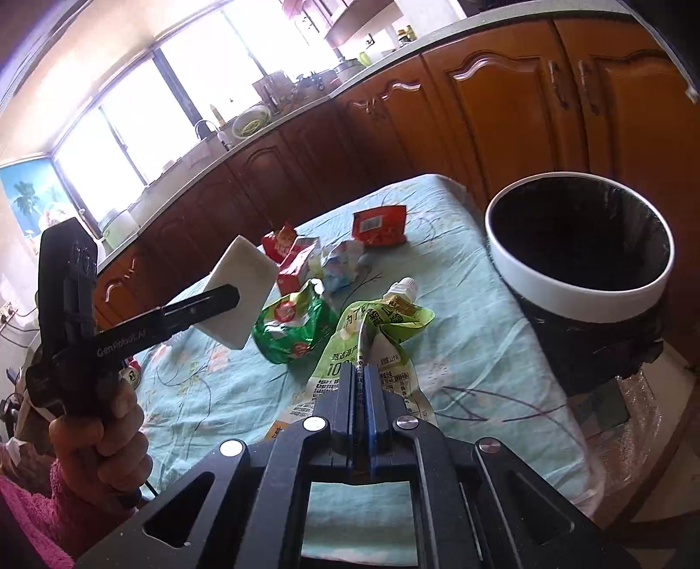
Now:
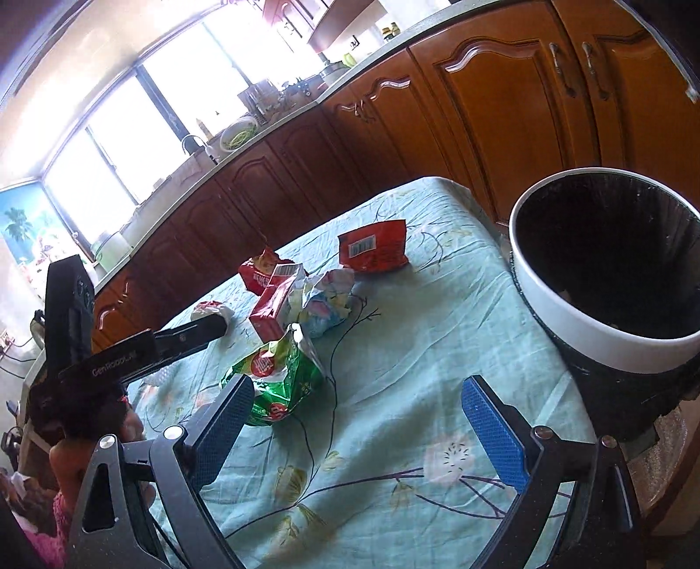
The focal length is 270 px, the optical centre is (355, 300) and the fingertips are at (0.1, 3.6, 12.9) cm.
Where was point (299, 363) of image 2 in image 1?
[321, 309]
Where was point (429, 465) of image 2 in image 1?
[417, 380]
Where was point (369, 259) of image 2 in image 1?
[375, 235]
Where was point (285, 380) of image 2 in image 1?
[307, 324]
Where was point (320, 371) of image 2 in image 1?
[336, 317]
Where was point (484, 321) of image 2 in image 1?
[462, 281]
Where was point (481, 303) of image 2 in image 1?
[461, 269]
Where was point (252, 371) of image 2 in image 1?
[275, 318]
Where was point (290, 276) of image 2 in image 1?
[309, 246]
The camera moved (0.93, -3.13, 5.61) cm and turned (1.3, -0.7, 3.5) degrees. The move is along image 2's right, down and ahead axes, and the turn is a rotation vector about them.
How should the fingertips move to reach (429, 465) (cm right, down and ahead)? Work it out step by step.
In image 1: (417, 380)
Lens distortion: too large to triangulate
Depth ≈ 12.0 cm
Right of the camera ≈ 3.9 cm
Down from the camera ≈ 8.8 cm
Offset = (right, down, depth) − fingertips = (3.9, 8.8, 12.0) − (0.1, 3.6, 12.9) = (3.8, 5.2, -0.9) cm
Is that point where the fingertips would close? no
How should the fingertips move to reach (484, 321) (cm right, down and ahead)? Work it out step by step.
In image 1: (462, 281)
Lens distortion: too large to triangulate
Depth ≈ 16.4 cm
Right of the camera ≈ 8.5 cm
Down from the camera ≈ 1.4 cm
Offset = (right, down, depth) − fingertips = (8.5, 1.4, 16.4) − (0.1, 3.6, 12.9) = (8.4, -2.2, 3.5) cm
Is that point where the fingertips would close? no
